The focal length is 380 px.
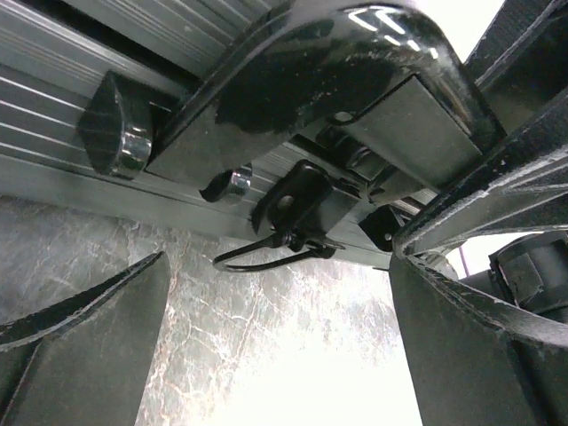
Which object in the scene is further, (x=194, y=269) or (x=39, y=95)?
(x=194, y=269)

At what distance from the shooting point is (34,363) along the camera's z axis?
66mm

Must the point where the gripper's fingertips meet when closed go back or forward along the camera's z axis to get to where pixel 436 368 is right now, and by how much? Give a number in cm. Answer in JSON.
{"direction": "back", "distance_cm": 4.6}

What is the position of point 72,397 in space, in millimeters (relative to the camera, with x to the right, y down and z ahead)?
(-44, 38, 78)

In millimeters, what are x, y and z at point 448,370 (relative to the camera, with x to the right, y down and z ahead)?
(42, 40, 96)

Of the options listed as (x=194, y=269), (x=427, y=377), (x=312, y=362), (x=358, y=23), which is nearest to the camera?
(x=358, y=23)

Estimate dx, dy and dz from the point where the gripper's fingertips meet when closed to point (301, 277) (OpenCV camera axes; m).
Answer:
(0.014, 0.027, 0.124)

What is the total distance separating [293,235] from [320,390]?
14.3 centimetres

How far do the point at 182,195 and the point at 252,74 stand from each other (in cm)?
5.9

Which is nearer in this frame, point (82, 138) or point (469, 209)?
point (82, 138)

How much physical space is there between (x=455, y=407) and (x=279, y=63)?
0.290 ft

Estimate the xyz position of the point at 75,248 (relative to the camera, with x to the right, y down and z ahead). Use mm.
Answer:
(-89, 15, 163)

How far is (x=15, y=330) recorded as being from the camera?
7.6 cm

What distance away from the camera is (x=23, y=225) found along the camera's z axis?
0.15 metres

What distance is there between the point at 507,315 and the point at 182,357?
0.14 meters

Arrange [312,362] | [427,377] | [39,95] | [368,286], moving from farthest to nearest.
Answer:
[368,286]
[312,362]
[427,377]
[39,95]

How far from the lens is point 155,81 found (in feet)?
0.28

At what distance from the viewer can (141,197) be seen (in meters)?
0.11

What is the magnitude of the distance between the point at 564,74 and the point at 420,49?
0.07 metres

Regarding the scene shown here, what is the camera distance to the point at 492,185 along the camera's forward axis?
0.343 ft

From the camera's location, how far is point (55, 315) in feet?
0.28

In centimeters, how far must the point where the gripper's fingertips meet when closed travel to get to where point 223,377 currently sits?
7.8

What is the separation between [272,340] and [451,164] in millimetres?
156

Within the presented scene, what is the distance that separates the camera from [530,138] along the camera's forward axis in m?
0.10

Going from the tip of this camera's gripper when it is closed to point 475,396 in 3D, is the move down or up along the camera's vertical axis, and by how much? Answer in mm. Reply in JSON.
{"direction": "down", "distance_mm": 21}

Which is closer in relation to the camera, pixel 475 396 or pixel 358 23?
pixel 358 23

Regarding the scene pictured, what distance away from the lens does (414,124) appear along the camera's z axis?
0.278ft
